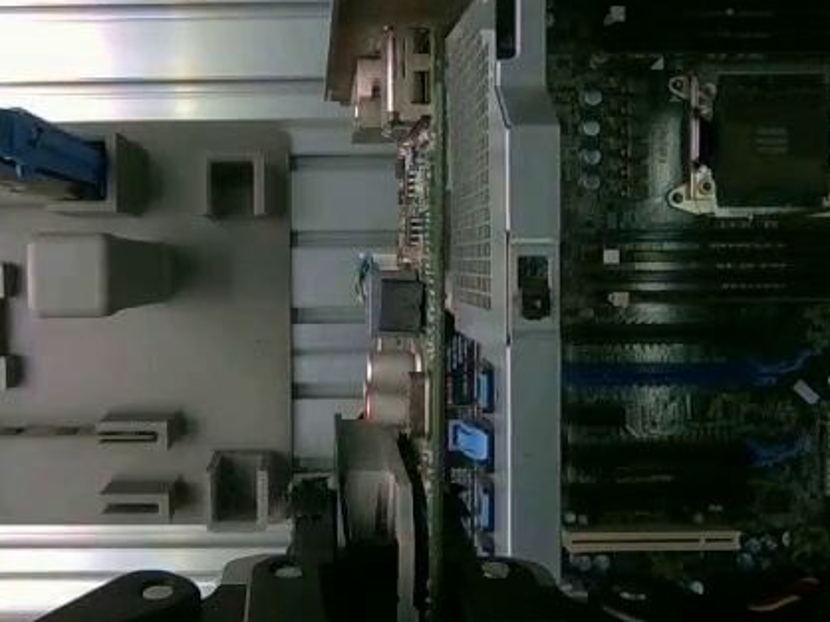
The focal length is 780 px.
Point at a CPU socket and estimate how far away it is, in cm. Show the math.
Position in the image: (767, 142)
Edge pixels: (765, 214), (767, 65)
Apparent size = √((767 − 765)² + (214 − 65)²) = 149 px
Actual size ≈ 7.4 cm
Depth = focal length × actual size / apparent size = 780 × 7.4 / 149 = 38.7 cm
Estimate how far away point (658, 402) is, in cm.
39.2
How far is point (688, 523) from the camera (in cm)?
39.3
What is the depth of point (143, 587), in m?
0.102
